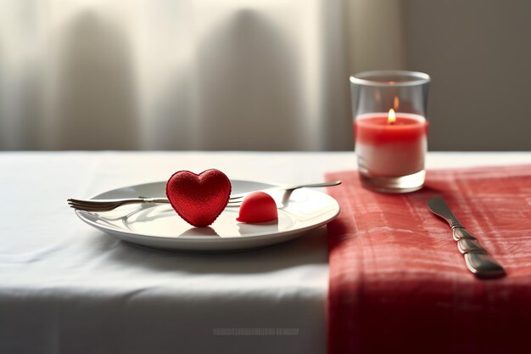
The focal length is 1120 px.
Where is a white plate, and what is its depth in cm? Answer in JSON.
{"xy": [220, 231], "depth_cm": 91.9}
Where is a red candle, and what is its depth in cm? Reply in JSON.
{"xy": [390, 143], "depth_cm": 109.3}
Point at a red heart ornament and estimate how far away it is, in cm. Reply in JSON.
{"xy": [198, 195], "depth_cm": 92.3}
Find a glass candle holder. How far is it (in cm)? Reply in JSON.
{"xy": [390, 128], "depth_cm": 110.6}
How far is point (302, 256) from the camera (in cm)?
88.3
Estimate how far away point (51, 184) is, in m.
1.14
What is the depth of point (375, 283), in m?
0.81
